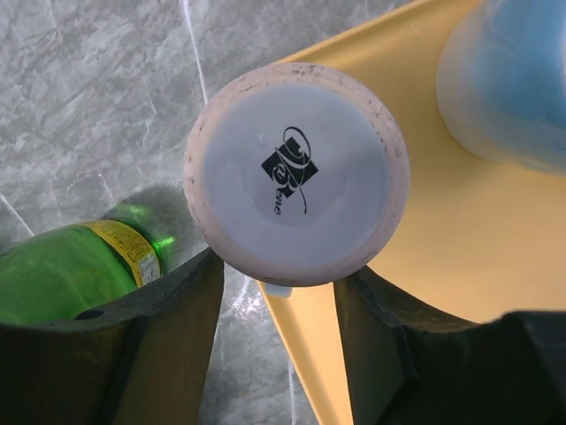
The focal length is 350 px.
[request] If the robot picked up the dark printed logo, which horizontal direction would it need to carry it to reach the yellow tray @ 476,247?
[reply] right
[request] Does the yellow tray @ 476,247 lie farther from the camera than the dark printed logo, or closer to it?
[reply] farther
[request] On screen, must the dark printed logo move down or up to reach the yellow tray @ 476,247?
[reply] down
